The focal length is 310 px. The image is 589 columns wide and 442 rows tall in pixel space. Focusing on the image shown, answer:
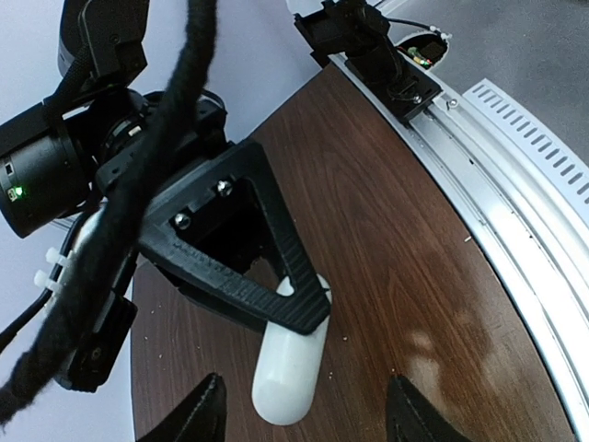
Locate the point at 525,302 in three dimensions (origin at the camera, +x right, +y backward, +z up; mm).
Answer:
(178, -199, -57)

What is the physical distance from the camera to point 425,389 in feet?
0.741

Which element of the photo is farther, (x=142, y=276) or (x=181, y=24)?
(x=142, y=276)

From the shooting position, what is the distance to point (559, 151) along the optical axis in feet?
0.697

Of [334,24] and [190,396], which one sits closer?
[190,396]

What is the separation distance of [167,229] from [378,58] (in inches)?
13.42

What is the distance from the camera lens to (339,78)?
0.467 metres

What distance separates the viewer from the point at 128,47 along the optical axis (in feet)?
0.452

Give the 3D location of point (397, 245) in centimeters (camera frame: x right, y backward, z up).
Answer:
(9.4, -29.8, -1.5)

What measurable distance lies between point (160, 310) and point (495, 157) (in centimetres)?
61.1

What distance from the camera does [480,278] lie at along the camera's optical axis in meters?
0.232

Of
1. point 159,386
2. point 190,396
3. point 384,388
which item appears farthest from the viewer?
point 159,386

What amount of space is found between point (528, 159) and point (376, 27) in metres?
0.211

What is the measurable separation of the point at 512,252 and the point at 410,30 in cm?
37.6

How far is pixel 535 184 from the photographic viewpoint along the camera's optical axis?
0.222m

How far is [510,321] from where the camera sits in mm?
203

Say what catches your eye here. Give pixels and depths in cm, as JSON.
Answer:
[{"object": "case", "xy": [291, 367], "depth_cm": 10.5}]

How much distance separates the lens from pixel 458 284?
0.800ft
